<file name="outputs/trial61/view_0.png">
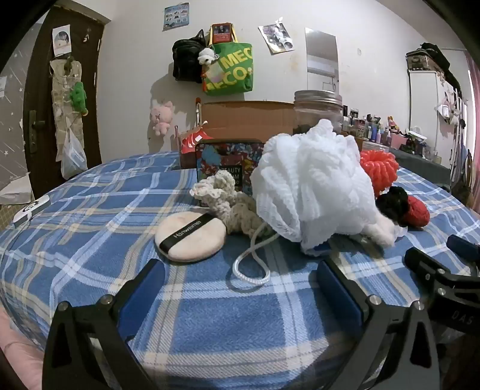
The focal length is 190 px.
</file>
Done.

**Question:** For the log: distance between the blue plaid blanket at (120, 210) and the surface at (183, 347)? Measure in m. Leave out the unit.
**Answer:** 0.171

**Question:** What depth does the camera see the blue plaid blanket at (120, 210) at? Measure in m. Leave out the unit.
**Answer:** 0.179

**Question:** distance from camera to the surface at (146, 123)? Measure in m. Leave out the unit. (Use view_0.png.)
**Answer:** 1.189

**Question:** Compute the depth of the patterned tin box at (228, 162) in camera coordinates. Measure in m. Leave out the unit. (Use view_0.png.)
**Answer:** 0.174

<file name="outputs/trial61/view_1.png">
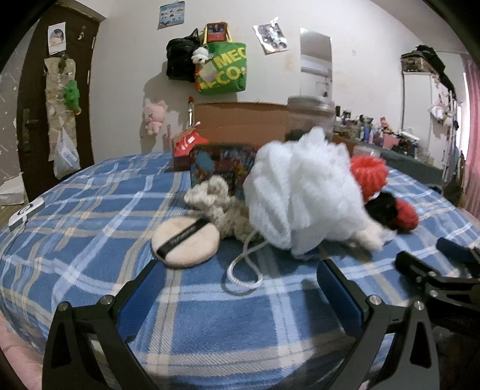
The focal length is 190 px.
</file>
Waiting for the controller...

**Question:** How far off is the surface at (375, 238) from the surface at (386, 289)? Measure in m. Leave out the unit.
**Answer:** 0.045

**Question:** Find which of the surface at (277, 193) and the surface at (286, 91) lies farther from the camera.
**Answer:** surface at (286, 91)

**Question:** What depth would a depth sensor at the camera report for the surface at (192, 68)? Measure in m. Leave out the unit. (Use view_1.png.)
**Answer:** 0.891

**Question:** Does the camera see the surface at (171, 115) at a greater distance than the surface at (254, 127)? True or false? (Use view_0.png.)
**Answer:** true

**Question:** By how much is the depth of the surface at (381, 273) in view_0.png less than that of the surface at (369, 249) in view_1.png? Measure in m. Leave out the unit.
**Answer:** 0.021

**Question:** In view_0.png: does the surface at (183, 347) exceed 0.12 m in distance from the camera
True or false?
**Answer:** false

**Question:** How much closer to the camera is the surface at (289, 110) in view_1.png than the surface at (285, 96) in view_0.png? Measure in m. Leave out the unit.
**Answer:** 0.980

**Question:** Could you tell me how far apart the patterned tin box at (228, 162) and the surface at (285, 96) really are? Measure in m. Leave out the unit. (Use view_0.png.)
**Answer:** 1.309

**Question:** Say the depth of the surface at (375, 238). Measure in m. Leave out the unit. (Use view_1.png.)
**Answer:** 0.122

